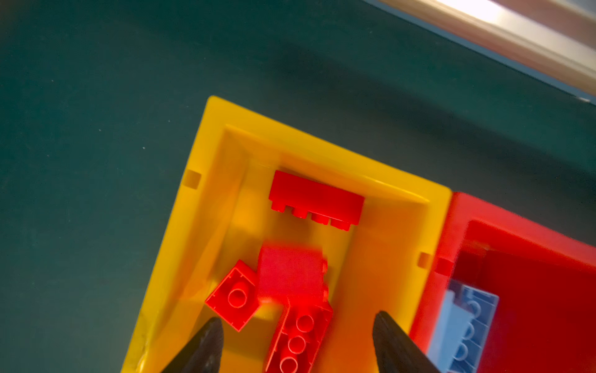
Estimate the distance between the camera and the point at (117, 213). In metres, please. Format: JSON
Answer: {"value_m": 0.166}
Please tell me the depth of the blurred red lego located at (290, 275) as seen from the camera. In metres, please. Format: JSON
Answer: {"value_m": 0.127}
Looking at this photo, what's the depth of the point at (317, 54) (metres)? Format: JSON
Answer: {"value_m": 0.175}
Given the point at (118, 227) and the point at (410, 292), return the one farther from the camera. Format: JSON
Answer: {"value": "point at (118, 227)"}
